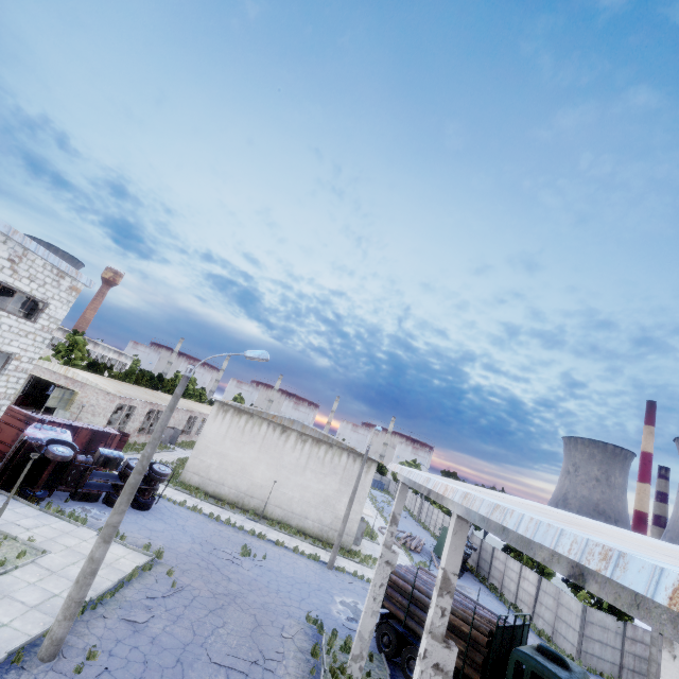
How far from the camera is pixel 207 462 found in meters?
31.0

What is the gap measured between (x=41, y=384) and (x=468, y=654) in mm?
47629

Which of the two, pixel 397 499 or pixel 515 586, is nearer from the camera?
pixel 397 499

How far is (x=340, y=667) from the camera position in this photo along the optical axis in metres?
13.8

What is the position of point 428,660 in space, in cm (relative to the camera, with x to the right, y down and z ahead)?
(207, 751, 795)

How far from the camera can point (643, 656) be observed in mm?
24109

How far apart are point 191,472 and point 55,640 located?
22079 millimetres

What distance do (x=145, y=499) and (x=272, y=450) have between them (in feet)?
36.5

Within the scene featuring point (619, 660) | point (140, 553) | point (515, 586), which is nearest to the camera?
point (140, 553)

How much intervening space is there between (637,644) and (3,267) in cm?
4363

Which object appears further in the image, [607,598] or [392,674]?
[392,674]

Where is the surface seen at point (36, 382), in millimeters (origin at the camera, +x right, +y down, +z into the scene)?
(-34517, 4896, 38688)

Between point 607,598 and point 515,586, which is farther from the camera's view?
point 515,586

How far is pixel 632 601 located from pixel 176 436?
5245 centimetres

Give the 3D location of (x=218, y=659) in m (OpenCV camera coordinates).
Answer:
(-4.25, 11.19, 11.88)

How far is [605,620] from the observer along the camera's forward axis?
970 inches

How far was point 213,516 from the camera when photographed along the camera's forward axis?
25.3 metres

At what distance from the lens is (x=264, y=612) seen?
51.9 ft

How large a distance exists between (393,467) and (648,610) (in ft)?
40.4

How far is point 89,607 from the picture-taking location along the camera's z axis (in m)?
12.1

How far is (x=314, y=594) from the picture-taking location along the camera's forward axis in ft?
63.7

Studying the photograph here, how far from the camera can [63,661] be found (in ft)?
31.7

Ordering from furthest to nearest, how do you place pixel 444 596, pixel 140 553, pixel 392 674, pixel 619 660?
pixel 619 660
pixel 140 553
pixel 392 674
pixel 444 596
